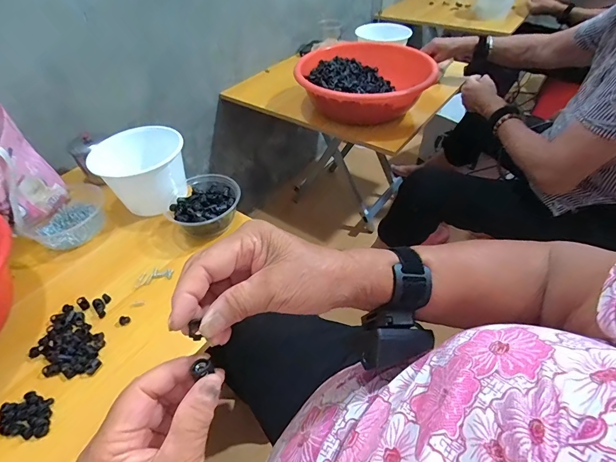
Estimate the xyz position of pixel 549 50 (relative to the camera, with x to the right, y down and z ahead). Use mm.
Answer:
(606, -452, 866)

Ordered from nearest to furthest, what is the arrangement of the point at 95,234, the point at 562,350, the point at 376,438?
the point at 562,350, the point at 376,438, the point at 95,234

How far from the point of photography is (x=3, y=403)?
433 millimetres

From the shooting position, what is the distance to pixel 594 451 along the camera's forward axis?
151mm

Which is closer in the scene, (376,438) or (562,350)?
(562,350)

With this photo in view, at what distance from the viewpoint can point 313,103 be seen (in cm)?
88.4

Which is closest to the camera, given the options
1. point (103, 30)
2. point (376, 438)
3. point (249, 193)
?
point (376, 438)

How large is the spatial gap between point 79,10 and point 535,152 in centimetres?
96.0

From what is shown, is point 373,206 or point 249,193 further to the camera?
point 373,206

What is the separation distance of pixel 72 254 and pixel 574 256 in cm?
70.9

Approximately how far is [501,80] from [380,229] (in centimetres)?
64.2

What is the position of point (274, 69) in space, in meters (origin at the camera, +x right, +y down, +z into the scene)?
(-0.121, -0.576, 1.230)

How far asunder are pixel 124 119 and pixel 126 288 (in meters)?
0.490

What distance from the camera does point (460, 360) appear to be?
0.744 ft

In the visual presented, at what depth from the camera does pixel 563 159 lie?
66.3 centimetres

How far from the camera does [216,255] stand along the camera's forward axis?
0.756ft

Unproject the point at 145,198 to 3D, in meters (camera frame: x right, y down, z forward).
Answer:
(-0.315, -0.063, 0.670)

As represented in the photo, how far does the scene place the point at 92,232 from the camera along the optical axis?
2.057ft

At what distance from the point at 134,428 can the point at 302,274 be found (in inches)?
5.47

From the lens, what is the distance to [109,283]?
558mm

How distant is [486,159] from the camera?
47.95 inches

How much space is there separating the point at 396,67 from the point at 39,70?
0.843 m

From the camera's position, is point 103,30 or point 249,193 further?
point 249,193
